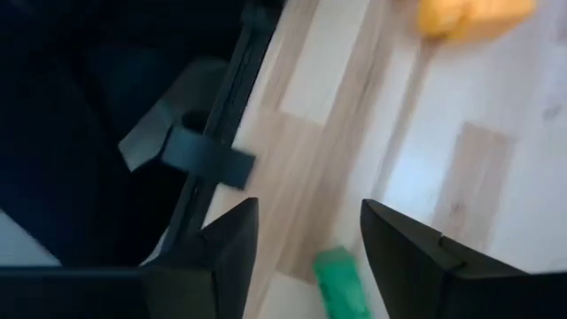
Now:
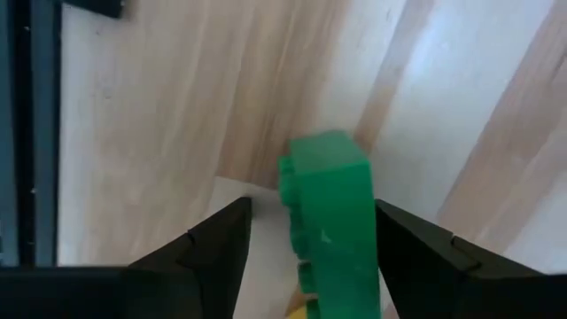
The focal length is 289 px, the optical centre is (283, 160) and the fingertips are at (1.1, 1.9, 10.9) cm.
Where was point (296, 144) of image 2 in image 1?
[320, 255]
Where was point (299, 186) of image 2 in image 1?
[326, 281]
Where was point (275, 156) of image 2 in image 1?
[309, 263]
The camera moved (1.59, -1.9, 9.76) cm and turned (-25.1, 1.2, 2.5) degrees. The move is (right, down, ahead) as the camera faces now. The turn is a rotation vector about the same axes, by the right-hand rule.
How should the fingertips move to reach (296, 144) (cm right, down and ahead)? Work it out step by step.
In image 1: (320, 255)
Lens distortion: small
Without the rotation = (320, 255) rotated by (25.1, -1.2, -2.5) degrees = (314, 123)
Shift in y = 123 - 144 = -21 px
Pixels from centre = 123 - 160 = -37 px
Depth = (focal length * move down - pixels from centre * move ahead) / shift = (289 * (-1.9) - (-37) * 9.76) / (-21) = (-549.1 - (-361.12)) / (-21) = -187.98 / (-21) = 9.0 cm
Right of the camera = (x - centre x) * depth / focal length = (296 - 283) * 9.0 / 289 = 0.4 cm
Down from the camera = (y - centre y) * depth / focal length = (144 - 160) * 9.0 / 289 = -0.5 cm
Offset = (right, down, depth) - fingertips = (0.4, -0.5, 9.0) - (1.1, 1.9, 10.9) = (-0.7, -2.4, -1.9) cm
Between the fingers? no
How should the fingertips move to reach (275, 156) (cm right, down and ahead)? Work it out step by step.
In image 1: (309, 263)
Lens distortion: small
Without the rotation = (309, 263) rotated by (25.1, -1.2, -2.5) degrees = (303, 131)
Shift in x = 303 - 275 = 28 px
Pixels from centre = 303 - 283 = 20 px
Depth = (focal length * move right - pixels from centre * move ahead) / shift = (289 * 1.59 - 20 * 9.76) / 28 = (459.51 - 195.2) / 28 = 264.31 / 28 = 9.4 cm
Right of the camera = (x - centre x) * depth / focal length = (275 - 283) * 9.4 / 289 = -0.3 cm
Down from the camera = (y - centre y) * depth / focal length = (156 - 160) * 9.4 / 289 = -0.1 cm
Offset = (right, down, depth) - fingertips = (-0.3, -0.1, 9.4) - (1.1, 1.9, 10.9) = (-1.4, -2.0, -1.5) cm
Between the fingers? no
